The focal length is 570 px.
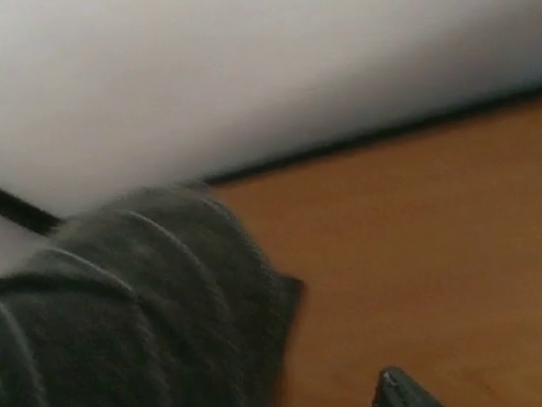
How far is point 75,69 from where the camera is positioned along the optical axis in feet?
1.70

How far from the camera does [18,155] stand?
0.70 m

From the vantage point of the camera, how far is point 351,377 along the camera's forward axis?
414 millimetres

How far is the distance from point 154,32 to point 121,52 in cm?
4.7

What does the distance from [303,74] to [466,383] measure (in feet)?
0.87

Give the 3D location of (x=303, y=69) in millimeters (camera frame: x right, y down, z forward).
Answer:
(26, -112, 476)

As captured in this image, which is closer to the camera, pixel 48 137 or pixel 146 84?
pixel 146 84

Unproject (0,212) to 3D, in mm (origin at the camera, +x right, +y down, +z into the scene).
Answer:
(-413, 14, 825)

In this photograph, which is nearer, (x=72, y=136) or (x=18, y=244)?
(x=72, y=136)

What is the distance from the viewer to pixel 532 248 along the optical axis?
1.232ft

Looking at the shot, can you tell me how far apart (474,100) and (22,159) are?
0.54 metres

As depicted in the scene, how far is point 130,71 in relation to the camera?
509 mm

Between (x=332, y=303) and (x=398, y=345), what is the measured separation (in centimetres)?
6.8

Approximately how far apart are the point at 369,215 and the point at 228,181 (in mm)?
201

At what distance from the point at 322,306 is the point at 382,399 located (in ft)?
1.22

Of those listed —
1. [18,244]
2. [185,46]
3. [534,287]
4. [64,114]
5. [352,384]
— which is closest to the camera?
[534,287]

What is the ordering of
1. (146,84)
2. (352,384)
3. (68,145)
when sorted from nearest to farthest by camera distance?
1. (352,384)
2. (146,84)
3. (68,145)

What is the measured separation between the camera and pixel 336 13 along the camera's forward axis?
0.41m

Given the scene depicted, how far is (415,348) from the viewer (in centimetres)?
39.4

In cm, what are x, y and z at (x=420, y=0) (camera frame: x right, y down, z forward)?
(10.1, -13.8, 39.3)

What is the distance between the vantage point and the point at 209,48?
0.47m

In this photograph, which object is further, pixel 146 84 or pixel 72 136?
pixel 72 136

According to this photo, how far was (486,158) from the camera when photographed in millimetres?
426
